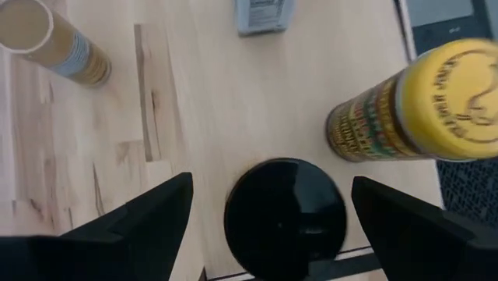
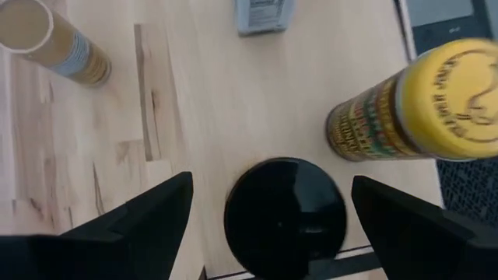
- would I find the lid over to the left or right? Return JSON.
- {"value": "right"}
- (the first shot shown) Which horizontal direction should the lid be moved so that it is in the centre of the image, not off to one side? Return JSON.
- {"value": "left"}
